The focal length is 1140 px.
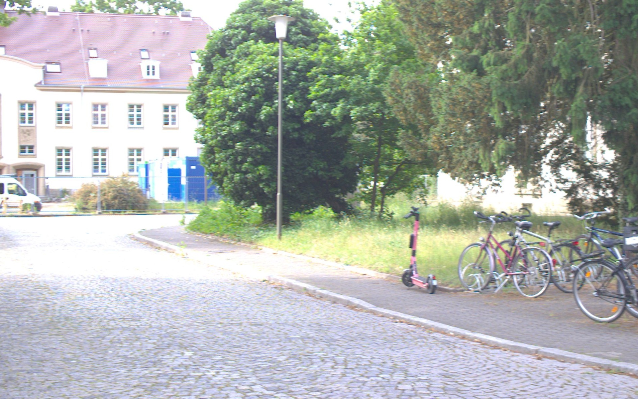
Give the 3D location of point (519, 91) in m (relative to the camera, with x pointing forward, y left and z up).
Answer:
(20.98, -3.74, 1.91)

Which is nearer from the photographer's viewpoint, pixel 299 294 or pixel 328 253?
pixel 299 294

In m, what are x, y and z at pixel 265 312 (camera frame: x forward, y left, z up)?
(13.86, 0.62, -1.42)

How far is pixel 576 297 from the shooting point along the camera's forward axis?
50.1 feet

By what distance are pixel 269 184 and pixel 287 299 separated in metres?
13.9

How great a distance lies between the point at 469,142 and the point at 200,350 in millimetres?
16359

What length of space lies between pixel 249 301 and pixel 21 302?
3.04 meters

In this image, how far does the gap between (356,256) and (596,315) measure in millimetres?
9768

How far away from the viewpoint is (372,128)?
3237 cm

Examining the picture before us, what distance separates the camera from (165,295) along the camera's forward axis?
16025 millimetres

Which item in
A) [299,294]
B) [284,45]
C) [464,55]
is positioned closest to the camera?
[299,294]

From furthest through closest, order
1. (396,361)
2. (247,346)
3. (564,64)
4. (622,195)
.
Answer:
(622,195) → (564,64) → (247,346) → (396,361)

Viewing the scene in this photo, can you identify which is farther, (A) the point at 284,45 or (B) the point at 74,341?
(A) the point at 284,45

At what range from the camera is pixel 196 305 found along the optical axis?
1473 cm

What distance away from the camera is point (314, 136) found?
2984 centimetres

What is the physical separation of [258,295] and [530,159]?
7.77 metres

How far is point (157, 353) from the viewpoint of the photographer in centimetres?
1022

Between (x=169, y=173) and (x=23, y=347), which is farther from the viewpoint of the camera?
(x=169, y=173)

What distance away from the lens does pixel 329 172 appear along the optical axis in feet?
98.9

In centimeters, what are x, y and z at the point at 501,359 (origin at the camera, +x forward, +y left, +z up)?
(1054, -171, -151)

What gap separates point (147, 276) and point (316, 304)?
16.2ft

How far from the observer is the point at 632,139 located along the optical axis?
67.4ft

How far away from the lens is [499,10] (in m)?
22.4
